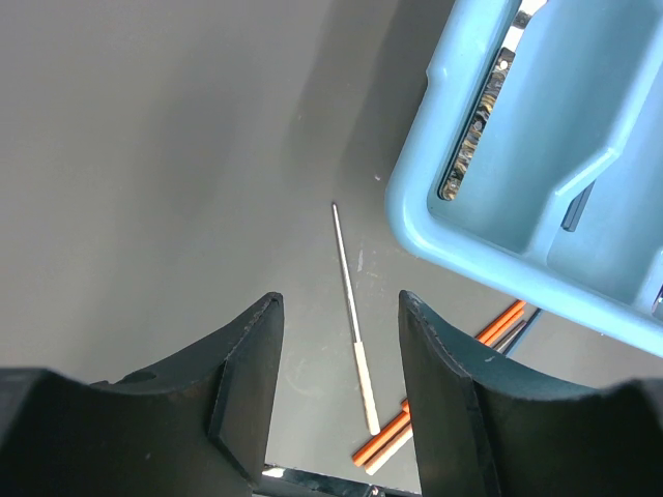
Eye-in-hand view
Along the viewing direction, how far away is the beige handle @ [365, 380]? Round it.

~12 in

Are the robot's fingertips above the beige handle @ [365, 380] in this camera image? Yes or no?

yes

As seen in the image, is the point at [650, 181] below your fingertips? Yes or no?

no

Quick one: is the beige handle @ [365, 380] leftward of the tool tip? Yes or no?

no

